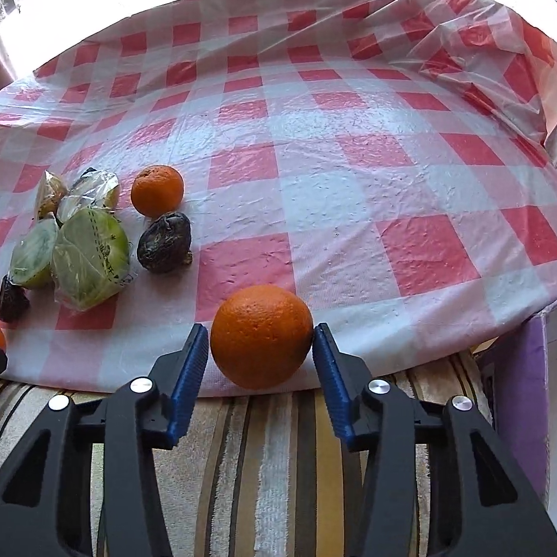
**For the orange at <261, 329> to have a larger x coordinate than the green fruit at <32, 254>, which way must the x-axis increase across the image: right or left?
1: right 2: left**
1

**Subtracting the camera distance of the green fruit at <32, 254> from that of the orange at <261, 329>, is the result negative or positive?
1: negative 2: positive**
1

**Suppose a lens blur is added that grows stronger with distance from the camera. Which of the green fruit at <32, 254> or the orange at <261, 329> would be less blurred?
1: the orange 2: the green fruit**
1

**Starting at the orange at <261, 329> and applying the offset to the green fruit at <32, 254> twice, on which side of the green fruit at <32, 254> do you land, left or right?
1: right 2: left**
2

